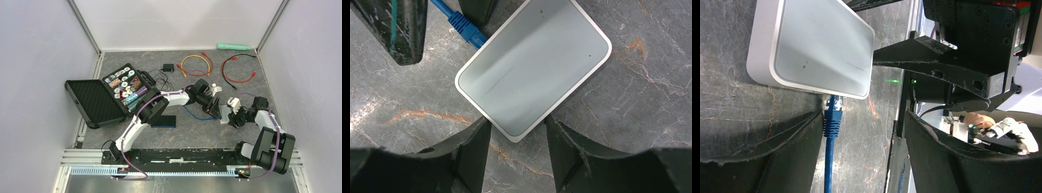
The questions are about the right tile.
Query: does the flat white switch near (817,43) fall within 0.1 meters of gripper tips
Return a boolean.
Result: true
